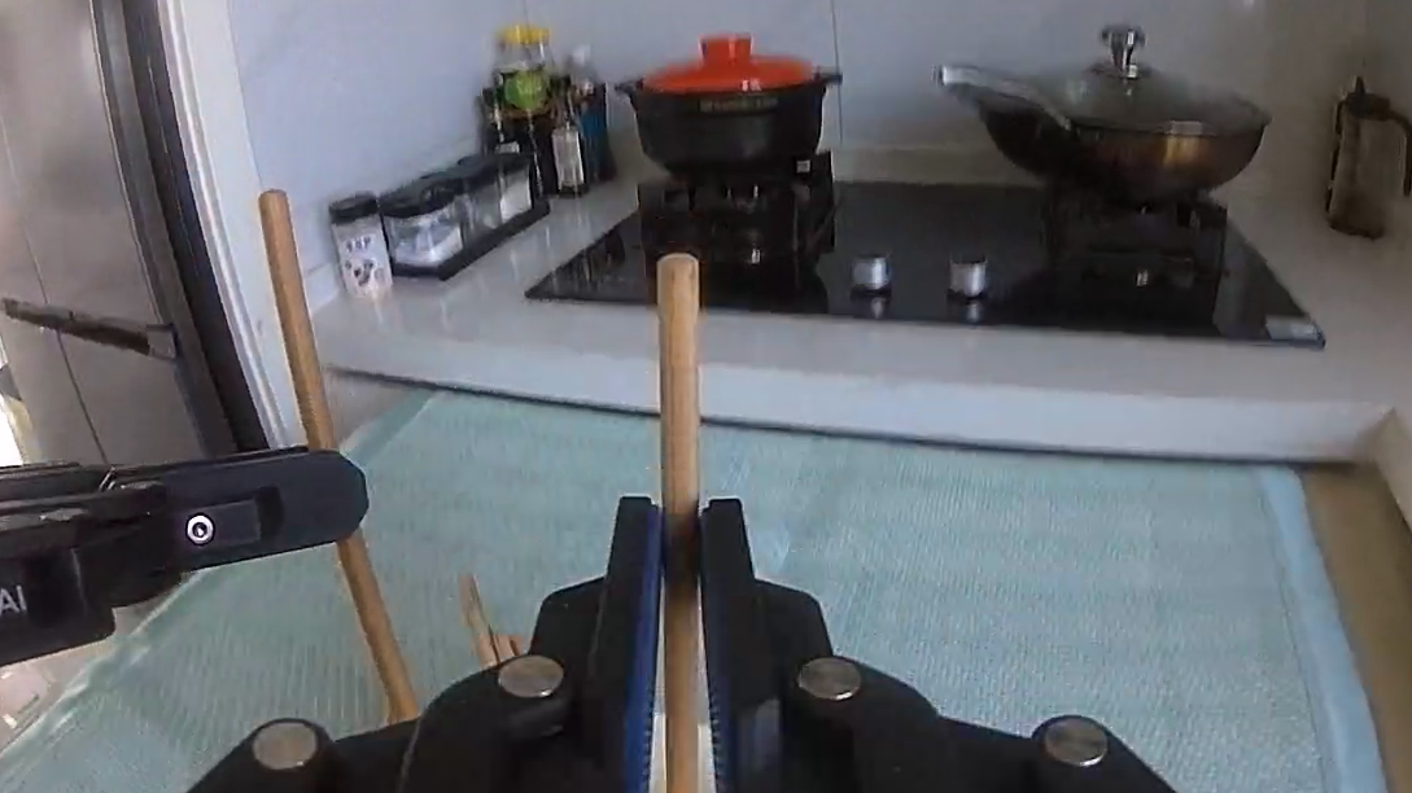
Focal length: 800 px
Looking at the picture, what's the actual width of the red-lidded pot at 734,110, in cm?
~19.9 cm
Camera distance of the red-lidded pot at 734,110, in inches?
~30.5 in
